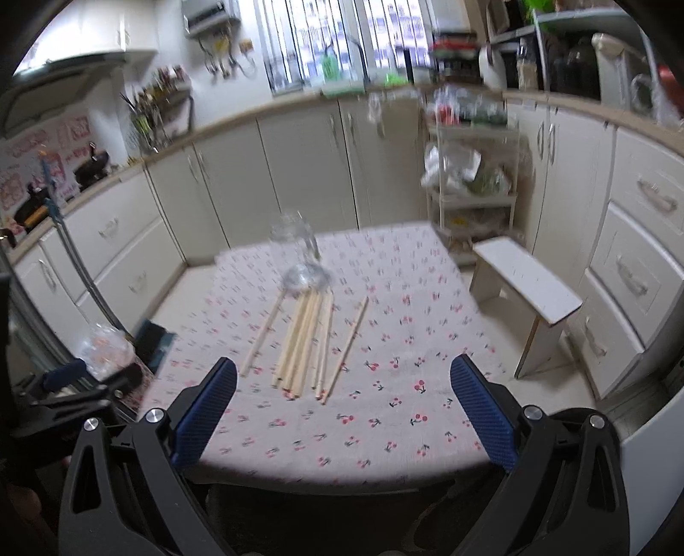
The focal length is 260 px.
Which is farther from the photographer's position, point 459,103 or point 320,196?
point 320,196

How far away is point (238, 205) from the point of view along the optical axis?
1243 millimetres

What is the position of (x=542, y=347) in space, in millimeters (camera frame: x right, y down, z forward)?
(585, 178, 601)

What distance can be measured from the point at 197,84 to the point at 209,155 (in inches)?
31.91

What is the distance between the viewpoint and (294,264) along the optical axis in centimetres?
45.1

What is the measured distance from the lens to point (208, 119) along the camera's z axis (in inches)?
53.38

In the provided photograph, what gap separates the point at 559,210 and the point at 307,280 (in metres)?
0.868

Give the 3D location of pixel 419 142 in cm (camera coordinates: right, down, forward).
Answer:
(31.1, -59.8, 94.2)

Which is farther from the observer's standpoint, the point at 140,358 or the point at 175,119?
the point at 175,119

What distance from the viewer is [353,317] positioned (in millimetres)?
400

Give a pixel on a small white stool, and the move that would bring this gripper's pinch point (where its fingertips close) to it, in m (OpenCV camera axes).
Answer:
[526, 282], offset (0.510, -0.047, 0.481)

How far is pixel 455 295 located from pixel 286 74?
1.687 meters

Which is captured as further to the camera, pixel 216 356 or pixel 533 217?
pixel 533 217

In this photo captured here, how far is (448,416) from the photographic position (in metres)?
0.248

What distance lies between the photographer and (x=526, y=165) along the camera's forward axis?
765 millimetres

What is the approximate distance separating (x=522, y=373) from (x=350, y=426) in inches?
26.70

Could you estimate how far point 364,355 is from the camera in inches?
13.41

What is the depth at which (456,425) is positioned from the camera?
23.6 centimetres
